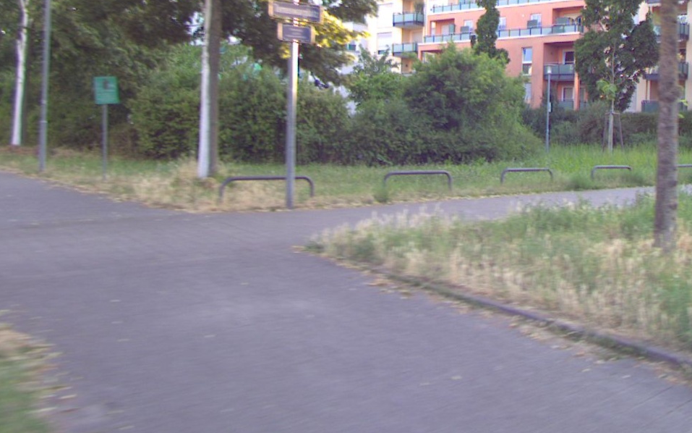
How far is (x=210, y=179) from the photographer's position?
1250 centimetres

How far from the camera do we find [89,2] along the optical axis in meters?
13.2

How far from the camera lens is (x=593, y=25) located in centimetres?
4491

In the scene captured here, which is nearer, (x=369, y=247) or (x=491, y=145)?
(x=369, y=247)

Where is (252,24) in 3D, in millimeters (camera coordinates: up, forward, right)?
(3482, 13533, -1745)

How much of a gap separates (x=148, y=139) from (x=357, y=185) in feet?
32.6

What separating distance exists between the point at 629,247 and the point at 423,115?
14199 millimetres

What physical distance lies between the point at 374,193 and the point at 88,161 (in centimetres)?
1113

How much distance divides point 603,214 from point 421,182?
19.0ft

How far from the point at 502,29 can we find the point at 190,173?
49.6m

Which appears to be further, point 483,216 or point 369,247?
point 483,216

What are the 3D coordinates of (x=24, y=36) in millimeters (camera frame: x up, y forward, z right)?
(5083, 21750, -9331)

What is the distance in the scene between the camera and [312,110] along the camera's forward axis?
19707 millimetres

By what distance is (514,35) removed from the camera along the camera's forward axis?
56.4 meters

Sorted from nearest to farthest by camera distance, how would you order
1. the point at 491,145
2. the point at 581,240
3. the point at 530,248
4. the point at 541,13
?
1. the point at 530,248
2. the point at 581,240
3. the point at 491,145
4. the point at 541,13

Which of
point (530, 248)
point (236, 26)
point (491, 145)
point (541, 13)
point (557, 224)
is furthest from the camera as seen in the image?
point (541, 13)

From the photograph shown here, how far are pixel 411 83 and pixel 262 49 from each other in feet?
27.3

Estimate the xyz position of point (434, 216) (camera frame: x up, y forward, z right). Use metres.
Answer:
(0.00, 10.05, 1.25)

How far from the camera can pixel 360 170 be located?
17455mm

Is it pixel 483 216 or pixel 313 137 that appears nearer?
pixel 483 216

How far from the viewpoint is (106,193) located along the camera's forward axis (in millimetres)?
12103

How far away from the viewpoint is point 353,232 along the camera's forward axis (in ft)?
24.6

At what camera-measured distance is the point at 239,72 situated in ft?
66.6
